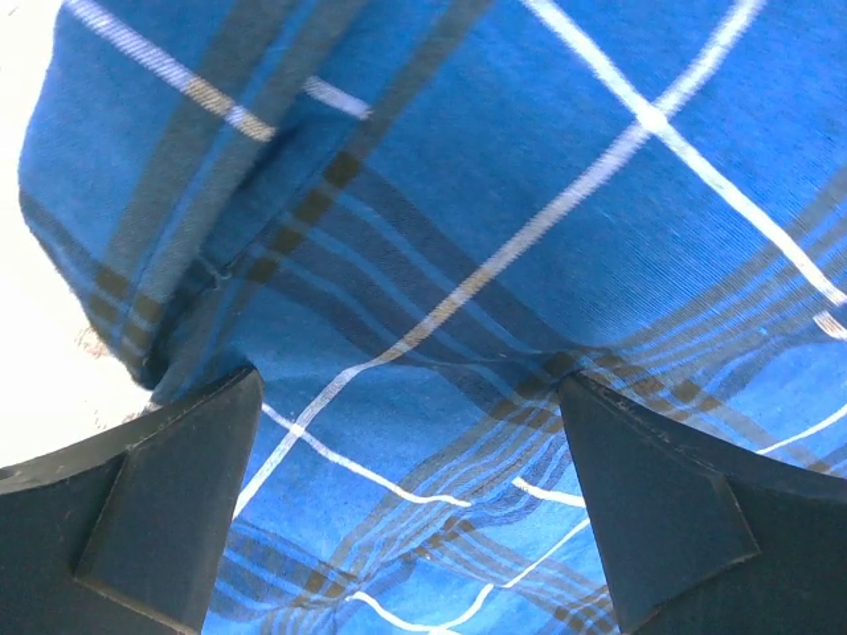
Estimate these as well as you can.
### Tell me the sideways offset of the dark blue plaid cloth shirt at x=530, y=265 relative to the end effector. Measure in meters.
0.028 meters right

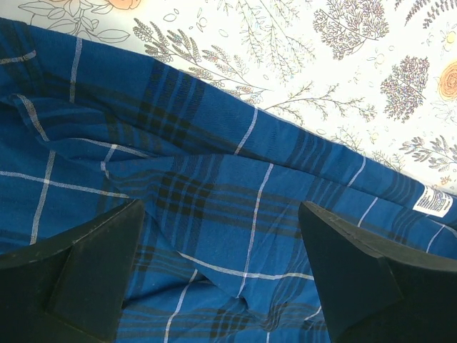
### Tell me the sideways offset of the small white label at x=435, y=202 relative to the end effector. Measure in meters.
0.237 meters right

